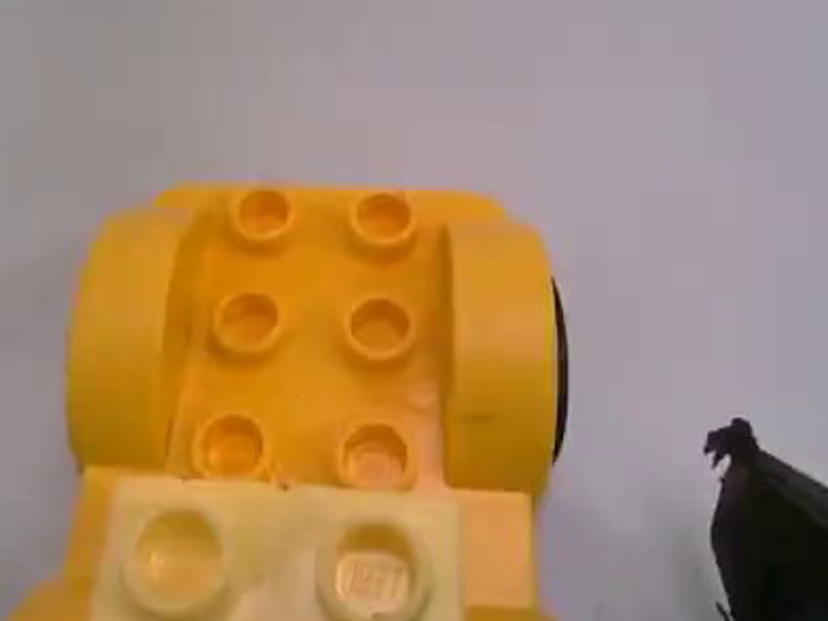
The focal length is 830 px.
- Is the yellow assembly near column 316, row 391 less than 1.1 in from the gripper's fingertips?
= Yep.
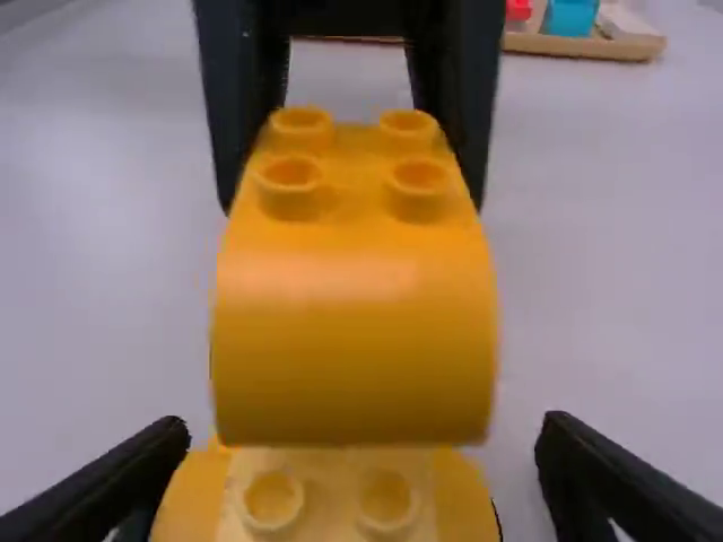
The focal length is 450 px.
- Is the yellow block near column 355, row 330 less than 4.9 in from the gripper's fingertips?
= Yep.
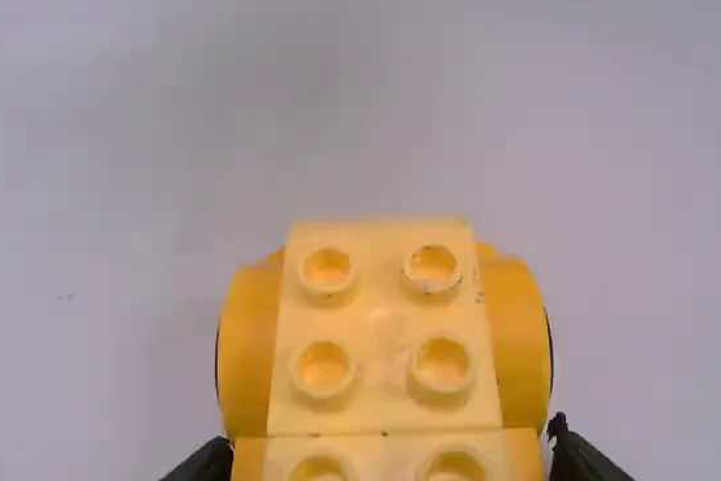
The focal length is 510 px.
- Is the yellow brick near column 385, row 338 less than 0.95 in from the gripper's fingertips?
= Nope.
